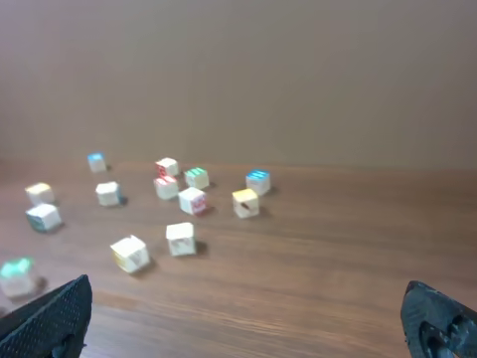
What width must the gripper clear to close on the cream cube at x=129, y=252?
I'd put it at 0.04 metres.
